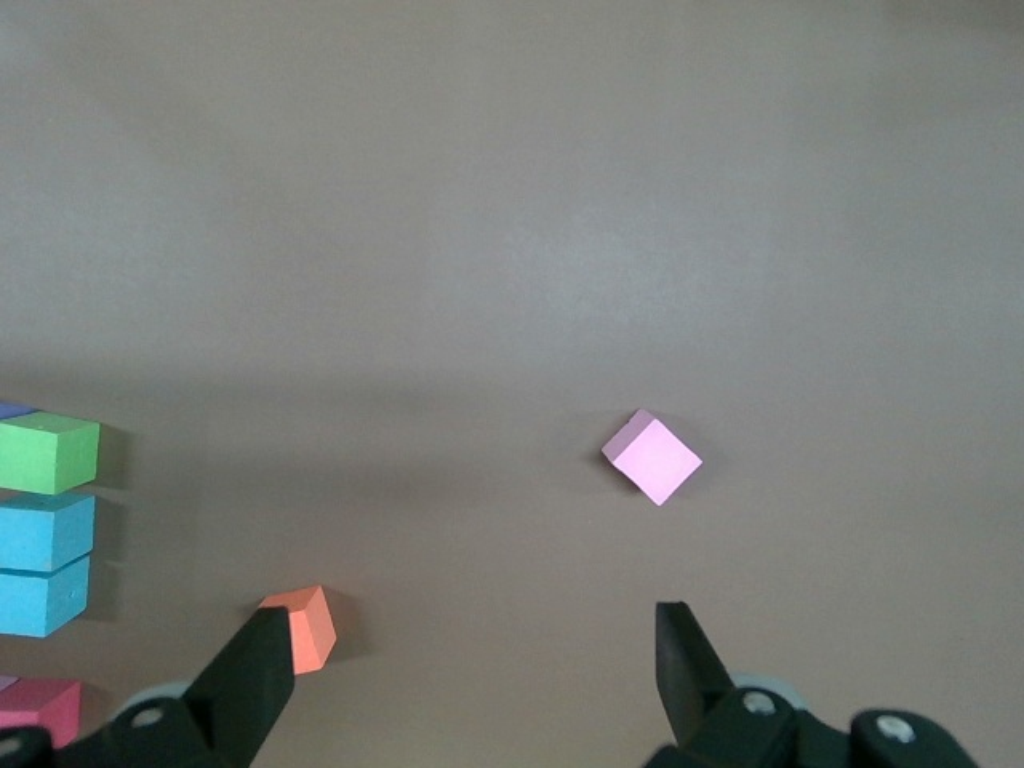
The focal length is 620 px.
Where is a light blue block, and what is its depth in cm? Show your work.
Pixel: (44, 528)
Edge pixels: (47, 495), (47, 571)
Apparent span = 571 − 495 = 76 px
True span ≈ 7.2 cm
Distance = focal length × true span / apparent span = 620 × 7.2 / 76 = 58.7 cm
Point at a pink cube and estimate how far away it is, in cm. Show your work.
Pixel: (645, 452)
Edge pixels: (622, 429), (681, 484)
Apparent span = √((681 − 622)² + (484 − 429)²) = 81 px
True span ≈ 7.5 cm
Distance = focal length × true span / apparent span = 620 × 7.5 / 81 = 57.4 cm
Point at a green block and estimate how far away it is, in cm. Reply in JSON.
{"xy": [48, 448], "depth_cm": 55.8}
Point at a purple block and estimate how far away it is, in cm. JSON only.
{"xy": [8, 408], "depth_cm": 60.0}
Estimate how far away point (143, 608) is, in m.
0.643
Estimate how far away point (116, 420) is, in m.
0.620
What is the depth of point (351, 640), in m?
0.651
